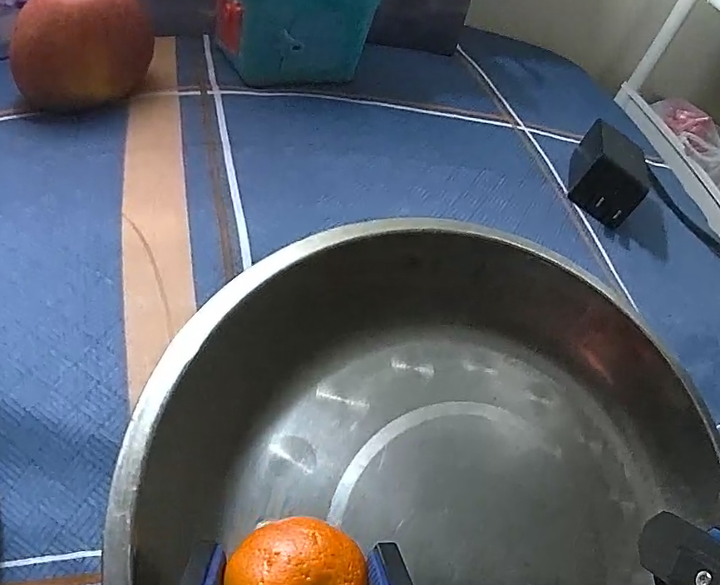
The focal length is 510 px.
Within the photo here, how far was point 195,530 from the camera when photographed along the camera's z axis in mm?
121

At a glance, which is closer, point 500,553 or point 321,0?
point 500,553

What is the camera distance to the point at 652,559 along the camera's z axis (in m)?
0.123

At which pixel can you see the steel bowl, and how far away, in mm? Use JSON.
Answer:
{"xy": [448, 268], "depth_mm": 191}

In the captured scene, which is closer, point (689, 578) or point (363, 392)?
point (689, 578)

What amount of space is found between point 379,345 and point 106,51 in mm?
187

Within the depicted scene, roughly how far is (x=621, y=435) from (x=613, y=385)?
0.022m

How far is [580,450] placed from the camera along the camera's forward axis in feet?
0.616

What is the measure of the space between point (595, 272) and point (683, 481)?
0.386 feet

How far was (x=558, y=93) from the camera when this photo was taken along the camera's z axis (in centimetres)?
39.9

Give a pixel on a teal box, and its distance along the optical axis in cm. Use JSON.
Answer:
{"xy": [294, 23], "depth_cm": 24.6}

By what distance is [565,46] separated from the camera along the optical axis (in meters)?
0.476

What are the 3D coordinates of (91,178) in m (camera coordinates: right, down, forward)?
(-0.111, -0.055, 0.195)

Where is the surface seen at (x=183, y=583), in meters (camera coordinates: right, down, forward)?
(-0.035, 0.057, 0.085)

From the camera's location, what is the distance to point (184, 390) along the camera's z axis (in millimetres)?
126

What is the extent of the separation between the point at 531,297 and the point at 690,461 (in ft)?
0.325

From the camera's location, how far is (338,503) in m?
0.149

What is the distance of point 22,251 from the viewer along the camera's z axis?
0.165 meters
